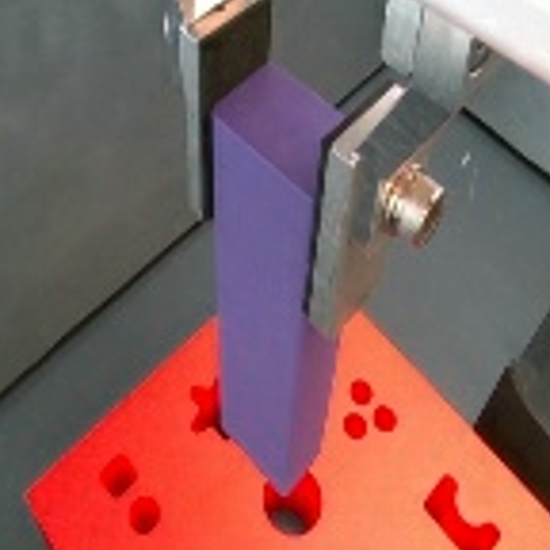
i need the depth for the slim purple bar at pixel (276, 288)
(in cm) Roughly is fine. Format: JSON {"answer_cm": 16}
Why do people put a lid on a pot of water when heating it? So it boils faster
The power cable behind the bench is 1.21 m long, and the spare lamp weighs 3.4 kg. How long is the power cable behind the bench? The power cable behind the bench is 1.21 m long.
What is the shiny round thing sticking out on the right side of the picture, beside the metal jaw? A metal screw or bolt
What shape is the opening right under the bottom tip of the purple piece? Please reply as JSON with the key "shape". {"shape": "round"}
Estimate depth: the surface at (441, 494). (in cm) Roughly is fine. Format: JSON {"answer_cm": 38}
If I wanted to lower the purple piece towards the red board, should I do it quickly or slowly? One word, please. Slowly
